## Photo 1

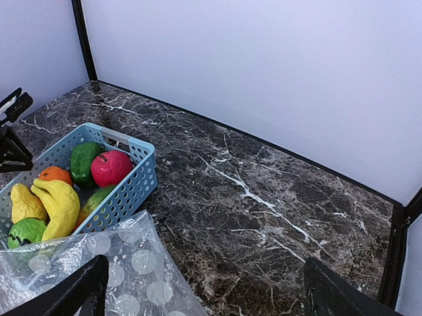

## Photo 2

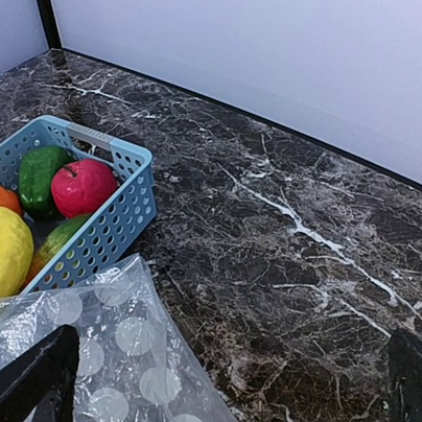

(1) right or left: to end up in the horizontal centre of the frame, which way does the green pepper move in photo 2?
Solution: right
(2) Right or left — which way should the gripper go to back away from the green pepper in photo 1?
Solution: right
